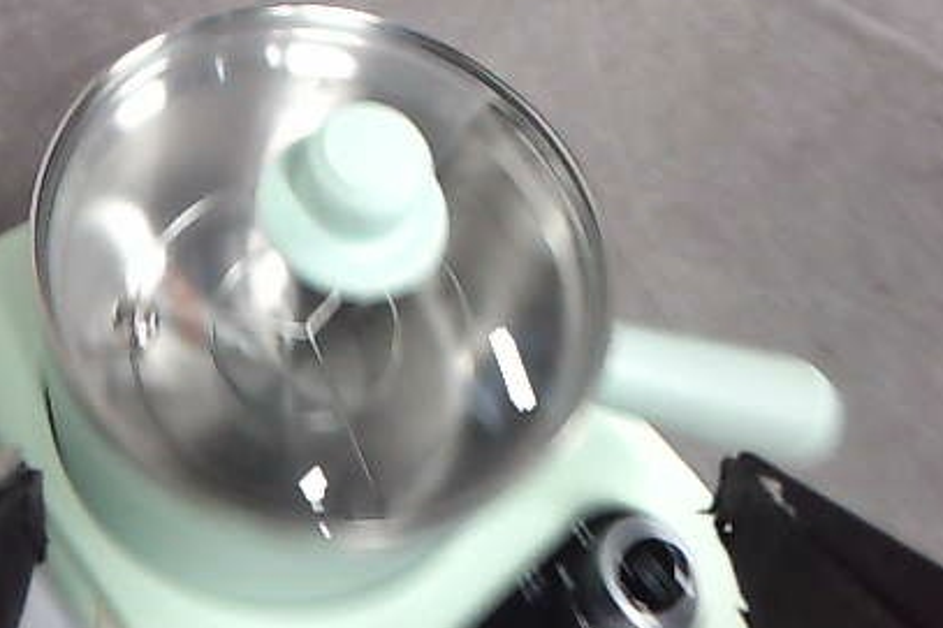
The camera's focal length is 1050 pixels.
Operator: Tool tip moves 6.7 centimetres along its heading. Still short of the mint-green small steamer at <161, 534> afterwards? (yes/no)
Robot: yes
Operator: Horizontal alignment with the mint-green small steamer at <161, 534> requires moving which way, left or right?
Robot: Left!
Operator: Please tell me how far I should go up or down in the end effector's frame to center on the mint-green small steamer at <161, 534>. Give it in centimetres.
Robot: About 9.6 centimetres down.
